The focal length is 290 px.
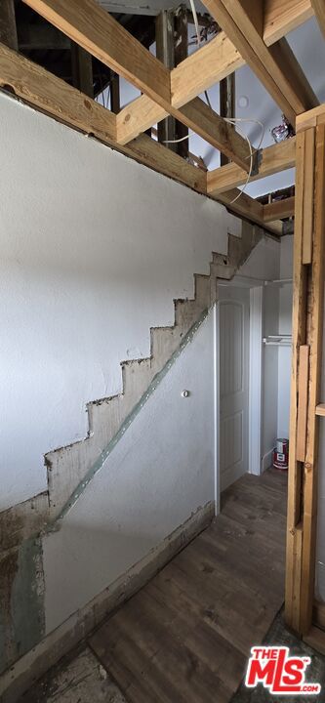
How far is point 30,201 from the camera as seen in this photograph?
3.81 feet

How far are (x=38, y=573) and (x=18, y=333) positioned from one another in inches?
42.0

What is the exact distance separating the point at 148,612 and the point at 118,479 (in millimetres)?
773

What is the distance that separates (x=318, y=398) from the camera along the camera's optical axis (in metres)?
1.34

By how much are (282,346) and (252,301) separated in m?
0.62

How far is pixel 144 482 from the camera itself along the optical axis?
1.74 meters

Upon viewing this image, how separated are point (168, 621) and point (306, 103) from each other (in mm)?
2643

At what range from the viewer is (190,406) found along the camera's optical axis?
2.07 meters

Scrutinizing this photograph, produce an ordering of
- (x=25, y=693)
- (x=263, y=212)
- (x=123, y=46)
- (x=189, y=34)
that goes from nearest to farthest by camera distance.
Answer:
(x=123, y=46), (x=25, y=693), (x=189, y=34), (x=263, y=212)

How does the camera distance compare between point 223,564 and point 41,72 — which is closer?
point 41,72

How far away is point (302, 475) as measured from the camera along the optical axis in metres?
1.43

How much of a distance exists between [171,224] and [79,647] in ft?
7.69

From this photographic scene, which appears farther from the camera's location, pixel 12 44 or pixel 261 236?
pixel 261 236

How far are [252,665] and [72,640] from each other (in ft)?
2.85

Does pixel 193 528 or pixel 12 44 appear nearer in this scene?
pixel 12 44

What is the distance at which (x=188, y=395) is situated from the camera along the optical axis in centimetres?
204

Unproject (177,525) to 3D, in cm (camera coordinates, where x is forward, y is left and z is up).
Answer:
(202, -10, -122)

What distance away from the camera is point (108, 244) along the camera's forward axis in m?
1.44

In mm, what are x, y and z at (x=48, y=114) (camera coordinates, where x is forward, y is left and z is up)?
(1192, 473, 980)

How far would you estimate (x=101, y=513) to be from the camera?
152 centimetres

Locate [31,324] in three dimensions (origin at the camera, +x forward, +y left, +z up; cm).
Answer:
(119, 54, 11)

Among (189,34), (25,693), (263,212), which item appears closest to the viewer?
(25,693)

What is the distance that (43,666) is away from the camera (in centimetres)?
131
